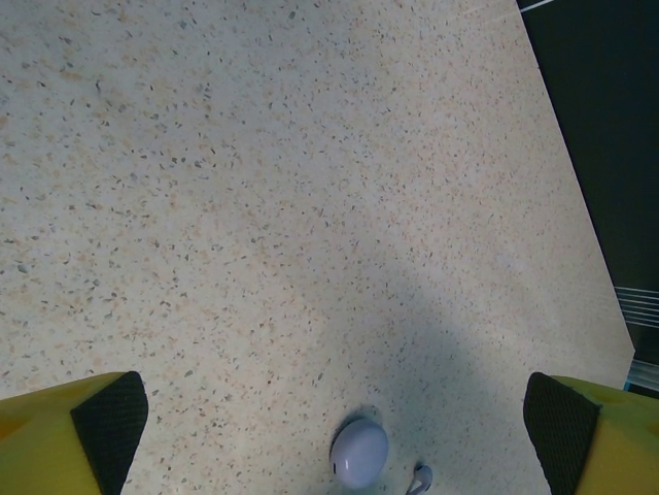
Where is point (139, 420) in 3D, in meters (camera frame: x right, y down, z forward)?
(-0.045, 0.041, 0.093)

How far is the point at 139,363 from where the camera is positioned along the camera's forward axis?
0.203 m

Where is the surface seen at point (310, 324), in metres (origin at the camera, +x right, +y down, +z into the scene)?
(-0.013, 0.052, 0.270)

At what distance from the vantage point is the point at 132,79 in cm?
18.9

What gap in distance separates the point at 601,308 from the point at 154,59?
72.0 centimetres

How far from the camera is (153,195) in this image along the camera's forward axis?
0.657ft

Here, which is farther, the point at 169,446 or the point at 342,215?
the point at 342,215

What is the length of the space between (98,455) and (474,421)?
41.9 cm

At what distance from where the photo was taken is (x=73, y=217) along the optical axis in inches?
7.06

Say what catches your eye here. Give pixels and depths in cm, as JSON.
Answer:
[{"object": "small lavender earbud", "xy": [420, 476], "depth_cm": 35.3}, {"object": "lavender case", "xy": [358, 452], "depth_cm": 28.2}]

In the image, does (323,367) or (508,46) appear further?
(508,46)

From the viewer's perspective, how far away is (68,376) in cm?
18.4

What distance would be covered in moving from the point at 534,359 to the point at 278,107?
1.475 ft

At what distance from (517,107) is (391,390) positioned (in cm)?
31.4

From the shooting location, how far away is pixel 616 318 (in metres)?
0.700

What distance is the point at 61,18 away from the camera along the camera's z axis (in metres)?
0.170

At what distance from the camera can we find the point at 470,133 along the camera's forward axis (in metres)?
0.367

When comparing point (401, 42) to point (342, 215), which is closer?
point (342, 215)
